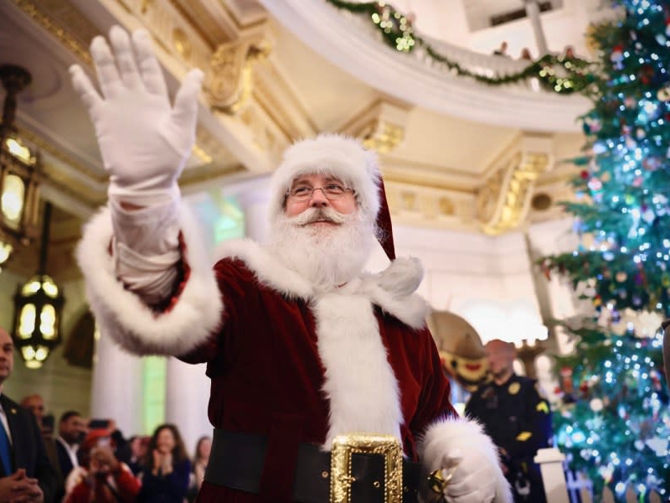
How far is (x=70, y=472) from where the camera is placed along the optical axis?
4.74 meters

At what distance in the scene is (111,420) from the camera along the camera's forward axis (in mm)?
6290

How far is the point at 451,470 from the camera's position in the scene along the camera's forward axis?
1614 mm

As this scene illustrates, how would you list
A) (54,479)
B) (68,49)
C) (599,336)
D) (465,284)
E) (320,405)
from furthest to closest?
(465,284) > (68,49) > (599,336) > (54,479) > (320,405)

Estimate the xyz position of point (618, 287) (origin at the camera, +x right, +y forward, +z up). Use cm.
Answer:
(202, 401, -25)

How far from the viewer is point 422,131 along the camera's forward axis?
8404mm

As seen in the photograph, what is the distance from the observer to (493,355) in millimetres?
4245

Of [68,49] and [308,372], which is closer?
[308,372]

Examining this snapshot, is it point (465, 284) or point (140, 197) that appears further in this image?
point (465, 284)

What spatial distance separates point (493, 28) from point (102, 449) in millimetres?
10663

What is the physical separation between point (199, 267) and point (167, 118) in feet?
1.08

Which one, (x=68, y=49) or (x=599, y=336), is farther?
(x=68, y=49)

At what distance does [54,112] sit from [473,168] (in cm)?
648

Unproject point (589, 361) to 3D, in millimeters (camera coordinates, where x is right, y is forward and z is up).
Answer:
(1763, 3892, -764)

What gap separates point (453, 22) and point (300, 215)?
10.6 m

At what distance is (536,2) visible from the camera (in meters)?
11.0

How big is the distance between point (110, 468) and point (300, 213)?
2.98 meters

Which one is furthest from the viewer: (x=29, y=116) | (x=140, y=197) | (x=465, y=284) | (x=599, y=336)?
(x=465, y=284)

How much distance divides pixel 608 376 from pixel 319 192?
2.90m

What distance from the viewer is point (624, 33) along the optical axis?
14.0ft

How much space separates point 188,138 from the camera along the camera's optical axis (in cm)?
113

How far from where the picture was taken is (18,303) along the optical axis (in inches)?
244

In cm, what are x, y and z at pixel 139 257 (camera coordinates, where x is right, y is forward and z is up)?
(-41, 117, -1)
